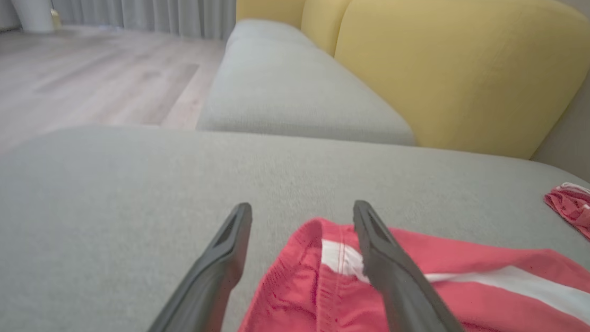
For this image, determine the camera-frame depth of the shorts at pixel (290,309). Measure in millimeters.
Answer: 178 millimeters
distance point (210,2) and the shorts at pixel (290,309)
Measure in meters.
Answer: 3.810 meters
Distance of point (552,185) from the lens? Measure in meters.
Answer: 0.438 meters
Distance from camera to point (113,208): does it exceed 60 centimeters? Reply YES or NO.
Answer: NO
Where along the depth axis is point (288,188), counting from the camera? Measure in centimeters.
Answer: 30.9 centimeters
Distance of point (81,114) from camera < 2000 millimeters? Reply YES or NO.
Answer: YES
